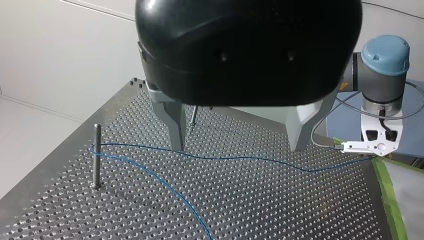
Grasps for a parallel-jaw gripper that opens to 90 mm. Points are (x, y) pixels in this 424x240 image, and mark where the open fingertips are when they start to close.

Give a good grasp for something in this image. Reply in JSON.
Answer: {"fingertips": [[88, 142], [106, 142]]}

